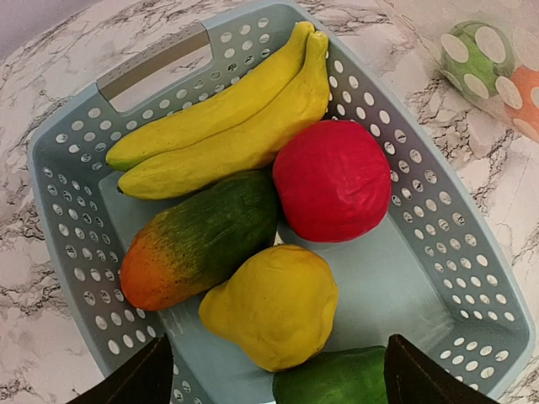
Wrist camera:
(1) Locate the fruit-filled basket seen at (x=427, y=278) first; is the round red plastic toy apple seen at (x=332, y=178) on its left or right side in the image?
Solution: left
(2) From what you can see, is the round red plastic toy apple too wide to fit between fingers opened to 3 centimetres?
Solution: yes
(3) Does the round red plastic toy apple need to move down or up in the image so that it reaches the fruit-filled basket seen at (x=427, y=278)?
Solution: down
